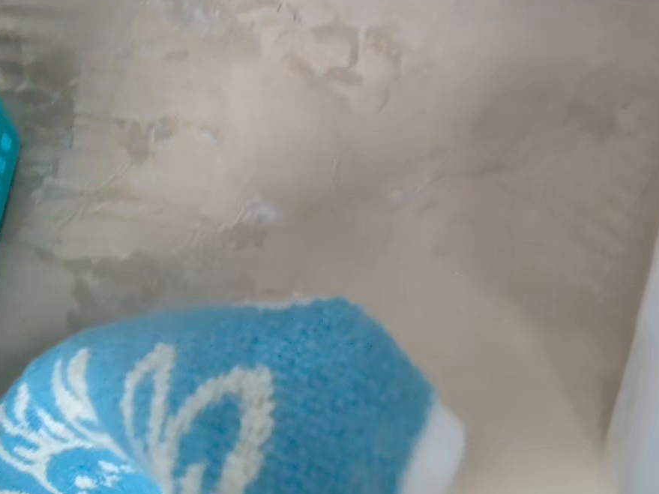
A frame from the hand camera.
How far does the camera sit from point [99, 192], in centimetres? Roughly 24.8 cm.
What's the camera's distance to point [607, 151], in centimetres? Somewhere near 24.2 cm.
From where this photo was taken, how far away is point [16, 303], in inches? It's roughly 9.2 in from the lens.
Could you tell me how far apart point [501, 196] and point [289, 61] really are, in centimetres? It comes to 12.3 cm.
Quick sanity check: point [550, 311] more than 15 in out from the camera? no
